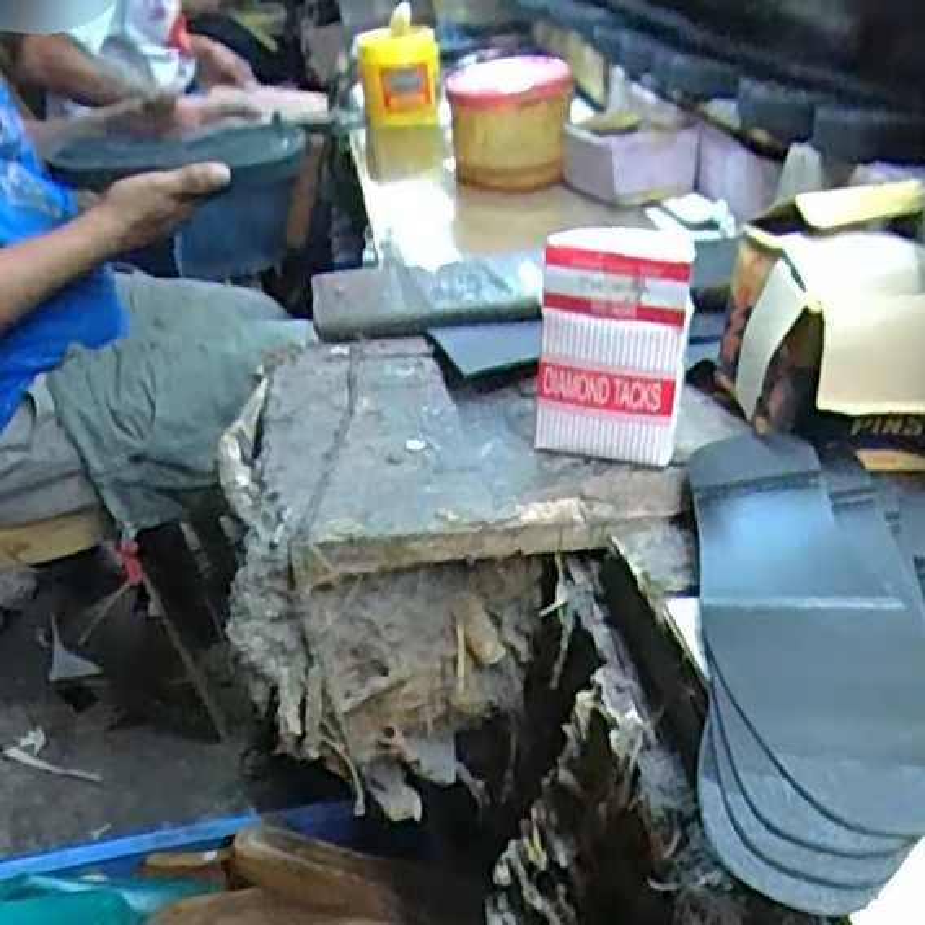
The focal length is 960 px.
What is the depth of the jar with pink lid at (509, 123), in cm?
94.0
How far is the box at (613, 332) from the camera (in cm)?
49.4
